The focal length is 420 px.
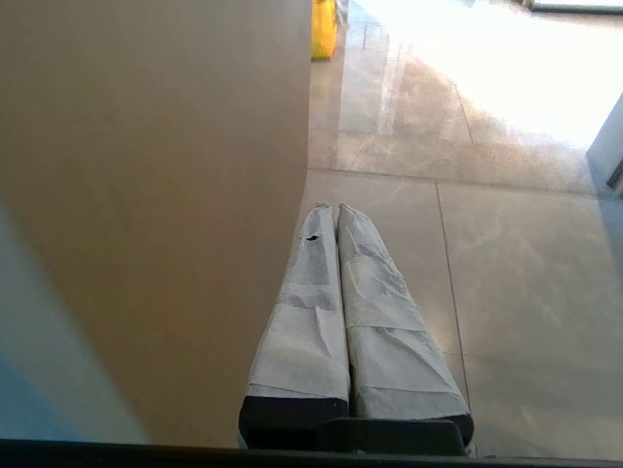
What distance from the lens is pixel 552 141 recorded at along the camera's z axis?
153.0 centimetres

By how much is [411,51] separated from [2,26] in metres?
2.236

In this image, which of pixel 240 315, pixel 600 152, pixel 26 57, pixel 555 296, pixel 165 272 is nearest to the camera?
pixel 26 57

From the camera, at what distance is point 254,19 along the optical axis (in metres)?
0.462

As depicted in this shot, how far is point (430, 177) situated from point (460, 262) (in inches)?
14.31

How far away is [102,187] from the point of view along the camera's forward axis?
0.630ft

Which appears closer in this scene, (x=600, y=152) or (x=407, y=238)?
(x=407, y=238)

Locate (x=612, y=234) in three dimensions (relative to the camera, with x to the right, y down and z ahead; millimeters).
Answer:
(821, 3, 1179)

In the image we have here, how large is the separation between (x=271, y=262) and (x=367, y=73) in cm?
141.6

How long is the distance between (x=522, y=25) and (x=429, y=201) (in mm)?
1837

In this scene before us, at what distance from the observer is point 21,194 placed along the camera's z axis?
143mm

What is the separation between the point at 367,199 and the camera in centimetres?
125.1

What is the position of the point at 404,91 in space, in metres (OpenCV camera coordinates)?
(0.386, -0.592, 1.783)

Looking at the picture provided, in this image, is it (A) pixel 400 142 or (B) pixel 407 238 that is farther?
(A) pixel 400 142

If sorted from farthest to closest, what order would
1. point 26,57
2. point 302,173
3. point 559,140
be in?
point 559,140 > point 302,173 > point 26,57

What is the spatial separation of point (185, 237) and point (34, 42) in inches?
7.14

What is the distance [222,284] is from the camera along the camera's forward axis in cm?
43.2

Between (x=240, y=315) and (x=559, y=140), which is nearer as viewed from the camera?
(x=240, y=315)

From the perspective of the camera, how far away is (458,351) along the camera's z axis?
893mm

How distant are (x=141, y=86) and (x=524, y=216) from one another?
1.223 m

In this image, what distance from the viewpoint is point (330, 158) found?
55.07 inches

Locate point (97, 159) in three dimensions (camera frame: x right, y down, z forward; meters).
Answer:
(-0.097, -0.034, 0.186)

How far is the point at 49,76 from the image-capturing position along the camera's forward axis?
15.0 centimetres
